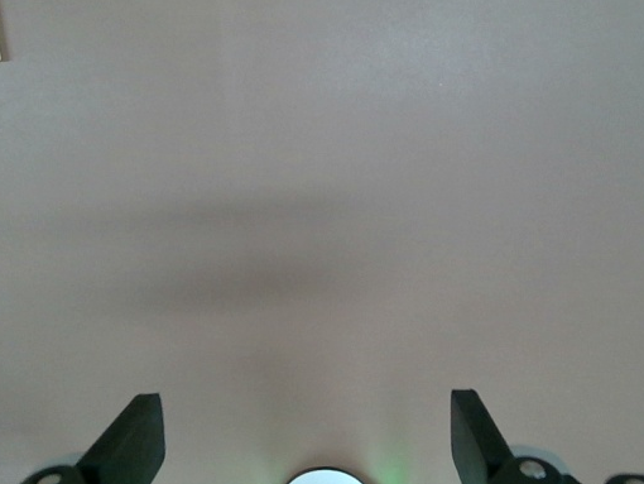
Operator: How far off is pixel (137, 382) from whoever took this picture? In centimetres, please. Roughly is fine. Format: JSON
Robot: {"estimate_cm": 72}
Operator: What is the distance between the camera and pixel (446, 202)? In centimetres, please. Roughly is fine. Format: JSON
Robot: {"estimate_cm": 63}
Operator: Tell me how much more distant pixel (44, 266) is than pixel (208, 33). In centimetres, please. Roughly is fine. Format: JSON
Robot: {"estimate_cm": 9}
